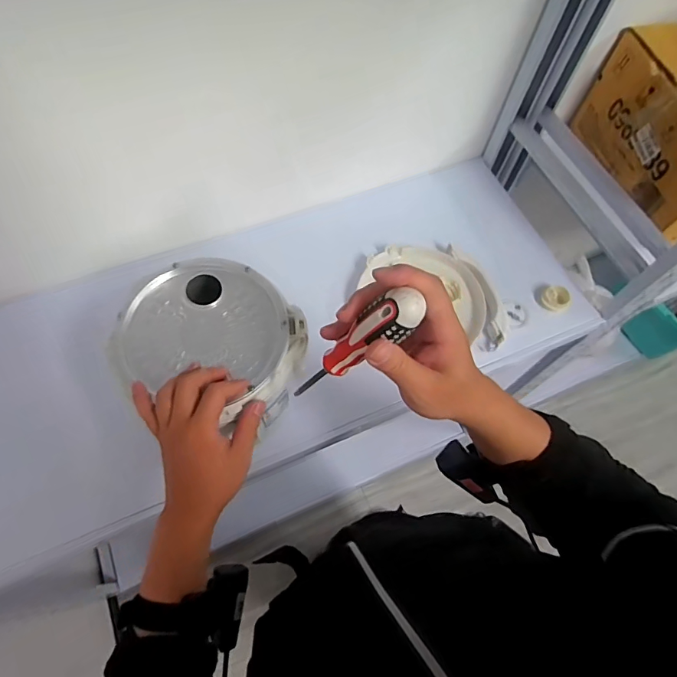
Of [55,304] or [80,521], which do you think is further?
[80,521]

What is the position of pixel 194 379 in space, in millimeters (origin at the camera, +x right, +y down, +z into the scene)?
(-148, 42, 469)

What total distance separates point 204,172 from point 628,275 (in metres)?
0.737

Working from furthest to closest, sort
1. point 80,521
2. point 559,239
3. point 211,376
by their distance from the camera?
point 559,239, point 80,521, point 211,376

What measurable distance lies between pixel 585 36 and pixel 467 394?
71.5 cm

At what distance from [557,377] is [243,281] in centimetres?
184.9

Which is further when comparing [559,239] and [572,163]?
[559,239]

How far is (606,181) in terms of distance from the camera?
80.2 cm

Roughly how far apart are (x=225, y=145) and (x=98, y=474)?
727 millimetres

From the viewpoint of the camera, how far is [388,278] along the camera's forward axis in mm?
326

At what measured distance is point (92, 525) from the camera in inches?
38.71

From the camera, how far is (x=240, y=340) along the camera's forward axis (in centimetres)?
52.8

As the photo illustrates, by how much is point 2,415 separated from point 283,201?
25.56 inches

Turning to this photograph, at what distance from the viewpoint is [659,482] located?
1.965 meters

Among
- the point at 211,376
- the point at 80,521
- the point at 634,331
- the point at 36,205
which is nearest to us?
the point at 211,376

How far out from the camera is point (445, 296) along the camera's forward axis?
1.093 feet

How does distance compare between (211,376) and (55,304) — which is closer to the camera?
(211,376)

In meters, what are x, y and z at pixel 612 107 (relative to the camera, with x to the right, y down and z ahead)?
(0.530, -0.447, 0.887)

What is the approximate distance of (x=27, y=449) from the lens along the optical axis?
0.886 m

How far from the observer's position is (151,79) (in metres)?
0.702

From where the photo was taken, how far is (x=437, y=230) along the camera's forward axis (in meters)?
0.893

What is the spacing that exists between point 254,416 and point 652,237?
2.338 feet

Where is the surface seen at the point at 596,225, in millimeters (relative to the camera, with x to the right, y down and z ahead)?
(443, -194, 785)
